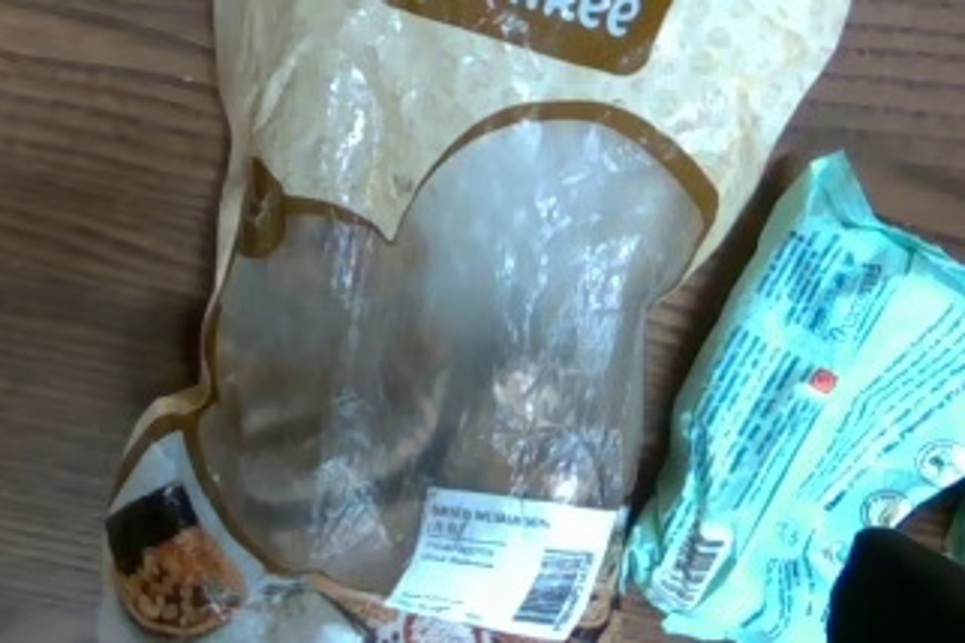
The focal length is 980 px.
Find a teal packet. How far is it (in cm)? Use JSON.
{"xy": [876, 359], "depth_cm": 22.6}
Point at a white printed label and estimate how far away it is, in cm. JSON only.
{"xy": [509, 554], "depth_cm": 22.9}
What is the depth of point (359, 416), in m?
0.22
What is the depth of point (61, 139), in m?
0.25
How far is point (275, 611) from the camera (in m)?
0.24
